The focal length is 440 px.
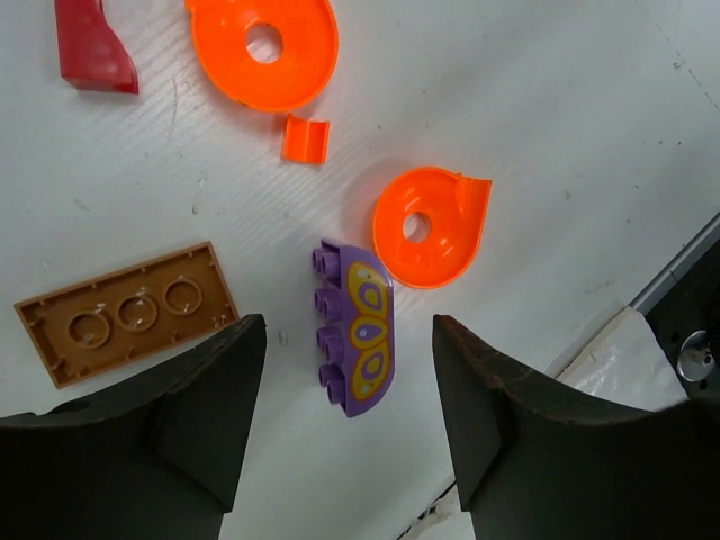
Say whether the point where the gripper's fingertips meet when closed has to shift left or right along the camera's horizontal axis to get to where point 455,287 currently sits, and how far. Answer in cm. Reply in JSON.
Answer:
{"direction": "right", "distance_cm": 4.8}

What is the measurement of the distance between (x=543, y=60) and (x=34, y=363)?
0.783 feet

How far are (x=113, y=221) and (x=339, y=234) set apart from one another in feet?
0.271

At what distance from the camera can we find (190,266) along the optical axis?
0.517 feet

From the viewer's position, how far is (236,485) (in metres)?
0.121

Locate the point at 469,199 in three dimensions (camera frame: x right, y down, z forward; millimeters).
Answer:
(43, -31, 176)

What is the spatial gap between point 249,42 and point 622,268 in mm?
206

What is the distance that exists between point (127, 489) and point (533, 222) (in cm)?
19.1

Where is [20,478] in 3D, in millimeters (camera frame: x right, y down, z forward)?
(-40, 23, 51)

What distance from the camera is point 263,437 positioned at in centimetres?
18.4

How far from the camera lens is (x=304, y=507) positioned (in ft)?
0.638

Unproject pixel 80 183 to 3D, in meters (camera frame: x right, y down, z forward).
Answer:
(-0.097, -0.032, 0.149)

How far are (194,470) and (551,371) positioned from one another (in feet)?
0.616

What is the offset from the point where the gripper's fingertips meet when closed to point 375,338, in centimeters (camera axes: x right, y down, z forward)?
(1.0, 0.6, 0.9)

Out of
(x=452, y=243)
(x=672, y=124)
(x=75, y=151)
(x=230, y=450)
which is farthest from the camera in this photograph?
(x=672, y=124)

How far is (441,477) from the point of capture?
0.214m

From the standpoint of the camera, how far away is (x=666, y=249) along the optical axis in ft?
0.772

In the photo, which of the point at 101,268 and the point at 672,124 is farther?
the point at 672,124

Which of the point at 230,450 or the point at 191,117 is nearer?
the point at 230,450

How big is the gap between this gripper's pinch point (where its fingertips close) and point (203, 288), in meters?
0.055

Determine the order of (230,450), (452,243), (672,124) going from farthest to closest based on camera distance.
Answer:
1. (672,124)
2. (452,243)
3. (230,450)

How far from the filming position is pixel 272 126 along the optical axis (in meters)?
0.165

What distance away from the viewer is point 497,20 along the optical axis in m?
0.186

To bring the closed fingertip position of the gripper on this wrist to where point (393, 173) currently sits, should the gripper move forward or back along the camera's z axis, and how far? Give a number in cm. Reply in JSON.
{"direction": "forward", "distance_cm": 3.3}

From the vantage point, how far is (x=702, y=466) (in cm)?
3.7

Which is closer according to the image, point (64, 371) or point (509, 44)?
point (64, 371)

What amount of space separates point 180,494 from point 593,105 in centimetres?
22.6
